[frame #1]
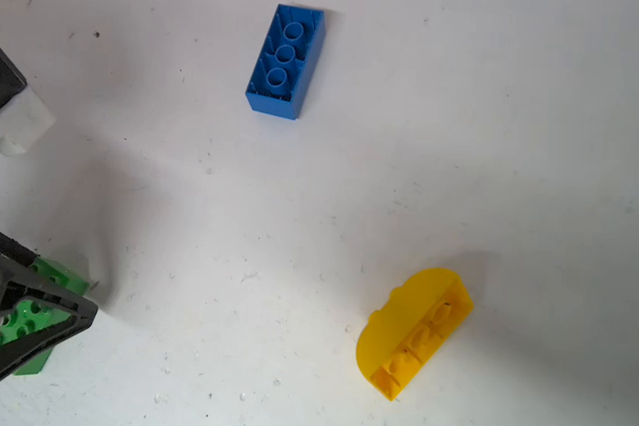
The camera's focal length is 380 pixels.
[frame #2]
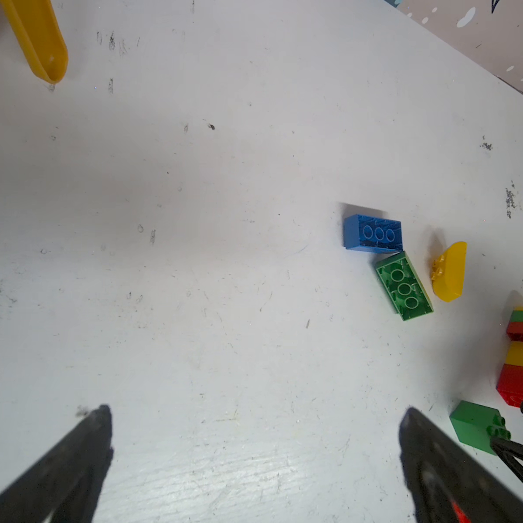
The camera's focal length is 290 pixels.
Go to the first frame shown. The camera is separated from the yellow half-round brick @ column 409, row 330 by 18.3cm.
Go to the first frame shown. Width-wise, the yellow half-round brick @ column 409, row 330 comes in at 3.7cm.
